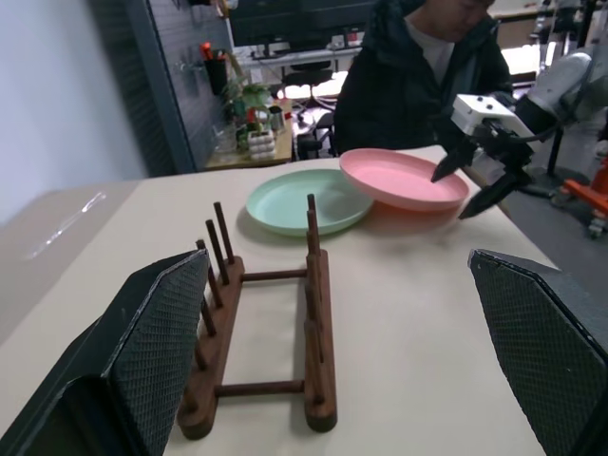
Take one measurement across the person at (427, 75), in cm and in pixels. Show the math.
True size ≈ 42.4 cm
Endpoints: (346, 76), (509, 75)
Size in the image = sqrt((509 - 346)^2 + (76 - 75)^2) = 163 px
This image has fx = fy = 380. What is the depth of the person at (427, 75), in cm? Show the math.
Depth = focal length * true size / size in the image = 380 * 42.4 / 163 = 98.8 cm
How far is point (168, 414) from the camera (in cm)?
7.5
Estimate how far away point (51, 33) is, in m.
0.818
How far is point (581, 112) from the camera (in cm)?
39.6
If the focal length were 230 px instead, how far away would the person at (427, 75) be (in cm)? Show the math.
Depth = focal length * true size / size in the image = 230 * 42.4 / 163 = 59.8 cm
